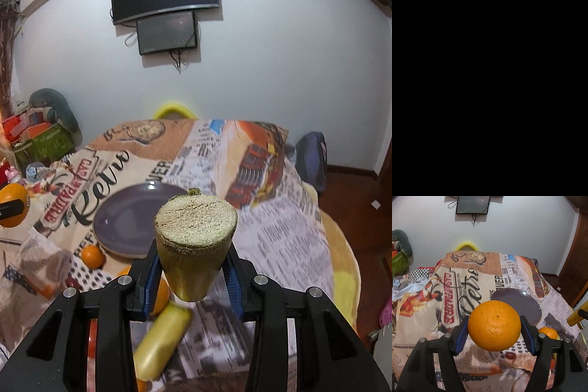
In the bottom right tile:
Query: How far is it from the grape seen at (x=510, y=355) over to the point at (x=549, y=300)? (in centimeters)
Result: 32.2cm
Query: Answer this for the image: the point at (x=555, y=289) closer to the camera than the grape seen at (x=510, y=355)?
Result: no
Query: How far is the peeled citrus segment seen at (x=523, y=362) from me, looking through this camera? (in centimeters)
Result: 16.4cm
Query: The point at (x=444, y=254) vs the point at (x=467, y=267): is the first one farther from the camera?
Result: yes
